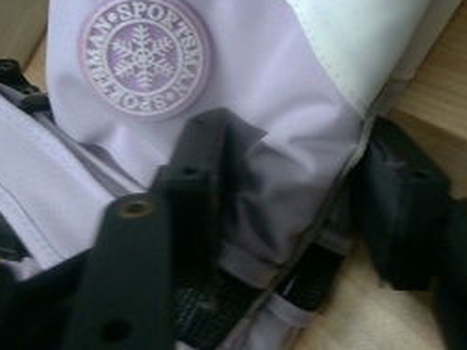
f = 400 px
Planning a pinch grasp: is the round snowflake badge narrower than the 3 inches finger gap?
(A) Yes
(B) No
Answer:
(A) Yes
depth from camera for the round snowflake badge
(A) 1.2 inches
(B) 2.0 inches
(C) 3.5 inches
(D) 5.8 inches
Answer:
(C) 3.5 inches
